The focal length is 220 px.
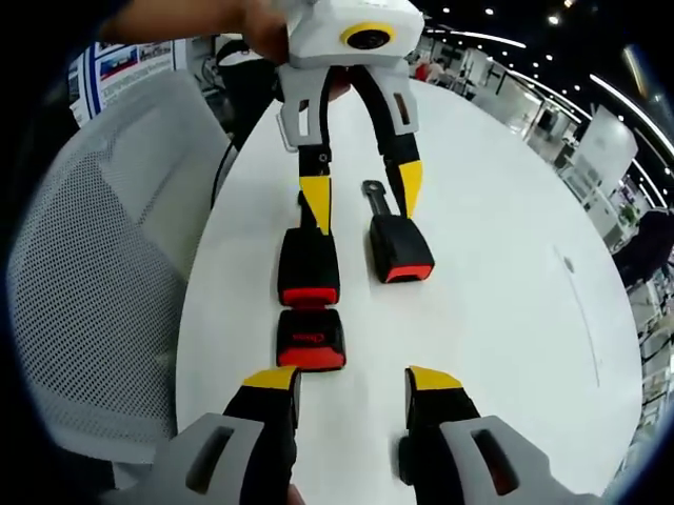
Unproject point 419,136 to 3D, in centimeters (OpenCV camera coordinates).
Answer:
(17.7, -29.2, 44.3)

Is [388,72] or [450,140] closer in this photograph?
[388,72]

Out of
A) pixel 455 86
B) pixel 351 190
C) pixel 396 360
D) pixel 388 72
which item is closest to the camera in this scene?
pixel 388 72

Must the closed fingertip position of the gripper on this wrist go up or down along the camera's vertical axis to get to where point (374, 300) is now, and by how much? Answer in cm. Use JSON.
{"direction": "up", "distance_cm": 2.5}

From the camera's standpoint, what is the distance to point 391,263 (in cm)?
19.2

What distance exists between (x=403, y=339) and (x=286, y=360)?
0.103m

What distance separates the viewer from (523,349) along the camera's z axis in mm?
184

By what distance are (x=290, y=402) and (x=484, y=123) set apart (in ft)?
3.828

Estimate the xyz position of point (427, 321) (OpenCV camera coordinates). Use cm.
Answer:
(7.9, 5.7, 19.7)

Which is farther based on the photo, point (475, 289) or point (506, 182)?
point (506, 182)

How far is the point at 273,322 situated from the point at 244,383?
104mm

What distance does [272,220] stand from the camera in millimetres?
245

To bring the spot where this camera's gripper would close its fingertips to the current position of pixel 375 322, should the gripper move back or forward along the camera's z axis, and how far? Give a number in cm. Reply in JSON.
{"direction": "forward", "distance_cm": 6.7}

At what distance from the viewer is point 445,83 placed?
3.174 m

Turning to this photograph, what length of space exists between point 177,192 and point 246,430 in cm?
28.0

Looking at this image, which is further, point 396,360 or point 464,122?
point 464,122

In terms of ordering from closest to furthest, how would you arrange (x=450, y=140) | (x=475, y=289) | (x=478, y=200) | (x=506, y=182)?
(x=475, y=289), (x=478, y=200), (x=506, y=182), (x=450, y=140)

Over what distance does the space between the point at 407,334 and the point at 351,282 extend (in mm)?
71

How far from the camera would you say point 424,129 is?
0.480 m

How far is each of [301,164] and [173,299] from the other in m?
0.198

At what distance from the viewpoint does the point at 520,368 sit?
170 mm

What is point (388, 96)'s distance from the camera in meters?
0.129

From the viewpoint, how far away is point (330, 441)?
131 millimetres

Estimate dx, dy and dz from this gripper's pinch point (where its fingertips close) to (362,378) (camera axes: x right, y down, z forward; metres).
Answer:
(0.012, 0.033, 0.038)

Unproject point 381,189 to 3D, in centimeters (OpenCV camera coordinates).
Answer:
(5.1, -9.5, 28.5)

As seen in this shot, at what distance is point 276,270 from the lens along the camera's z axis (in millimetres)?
210

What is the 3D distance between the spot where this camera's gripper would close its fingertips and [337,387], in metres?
0.051
